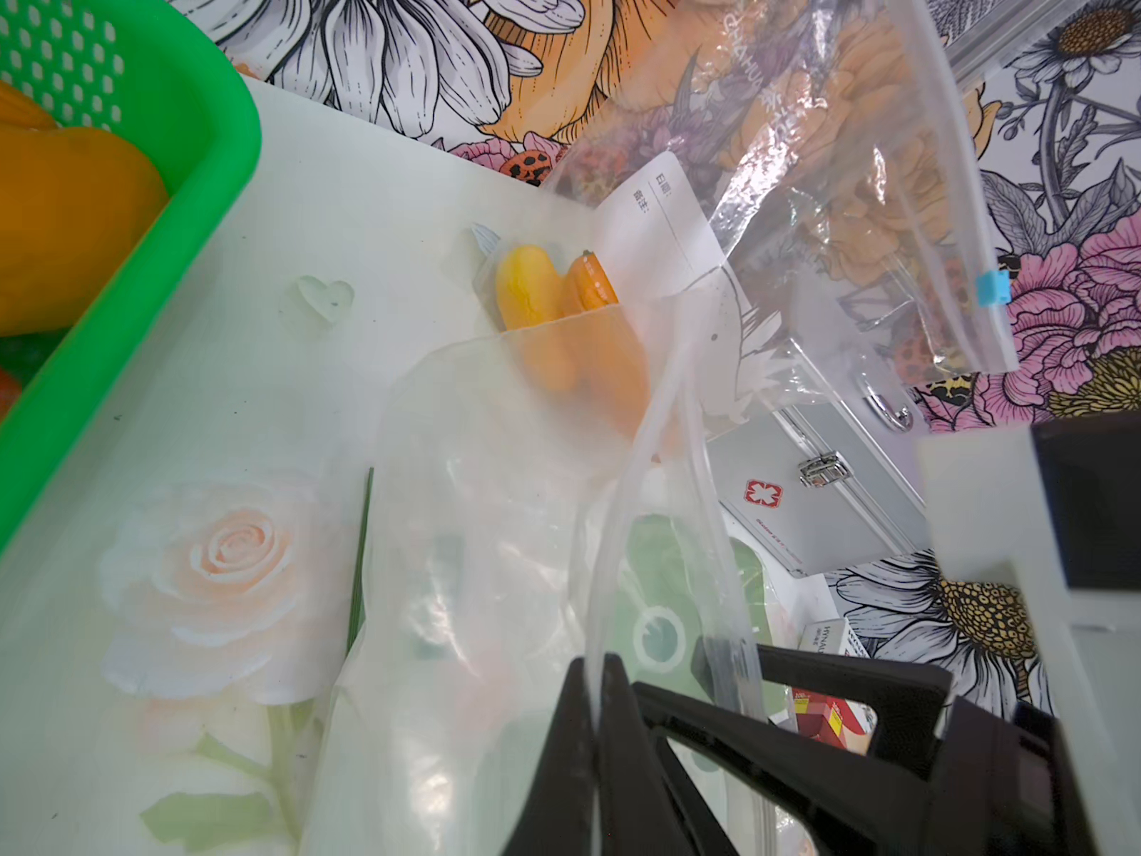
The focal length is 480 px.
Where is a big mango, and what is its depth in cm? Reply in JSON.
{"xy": [47, 203], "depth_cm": 18.8}
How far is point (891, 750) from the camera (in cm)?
14.9
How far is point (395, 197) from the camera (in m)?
0.393
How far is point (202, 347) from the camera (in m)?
0.267
